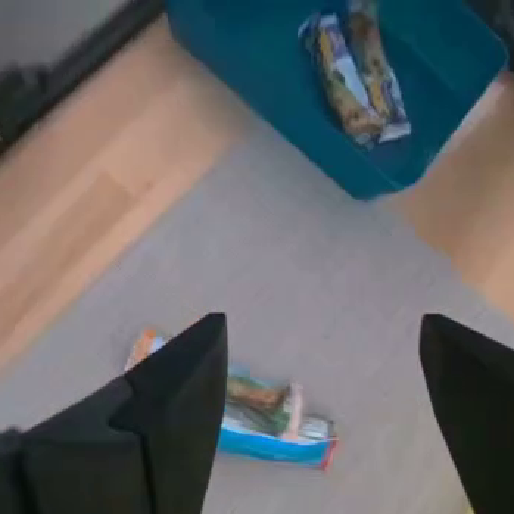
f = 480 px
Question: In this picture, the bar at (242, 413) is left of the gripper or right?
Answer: left

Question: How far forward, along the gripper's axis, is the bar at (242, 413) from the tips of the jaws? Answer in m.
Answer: 0.185 m

